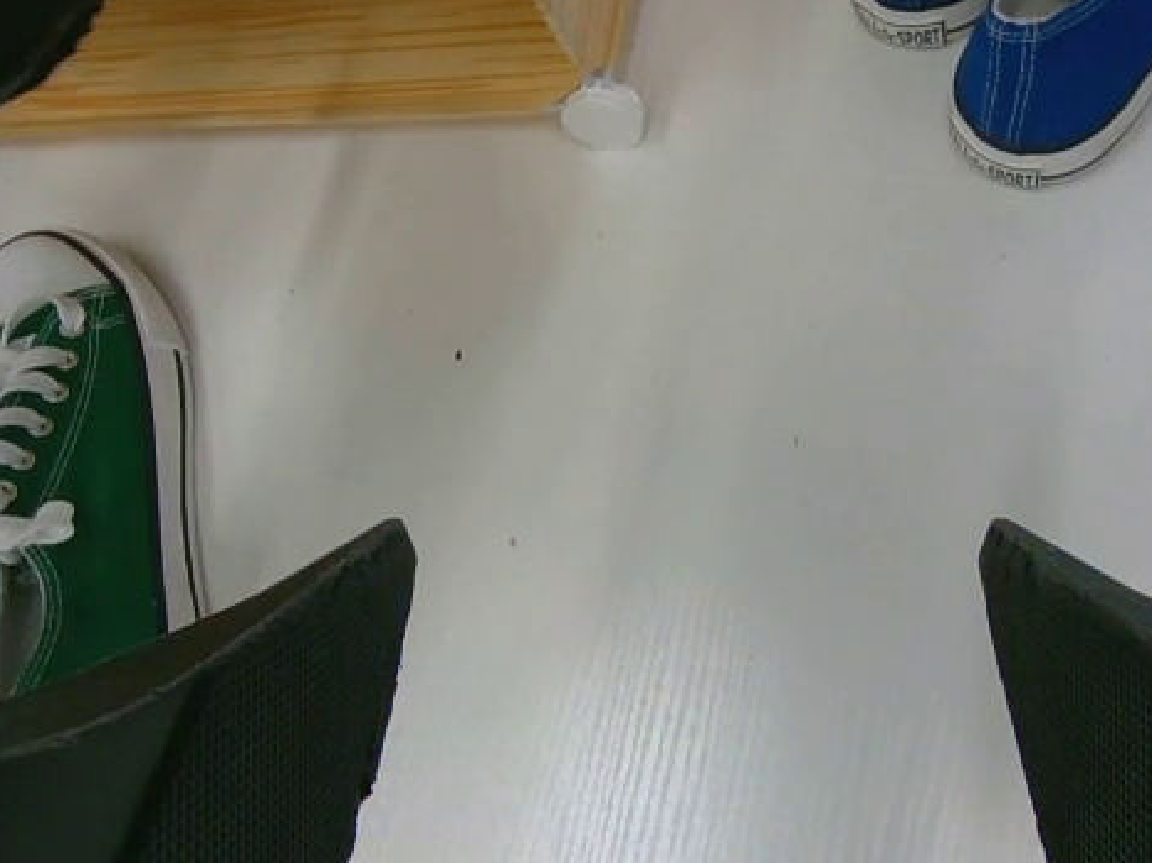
Query: Suppose the image were accidentally flipped top-to-bottom. On which side of centre would the green sneaker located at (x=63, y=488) then be, right or left?
Result: left
Query: If the photo were rotated 360 degrees, which side would the green sneaker end up on, right or left?
Result: left
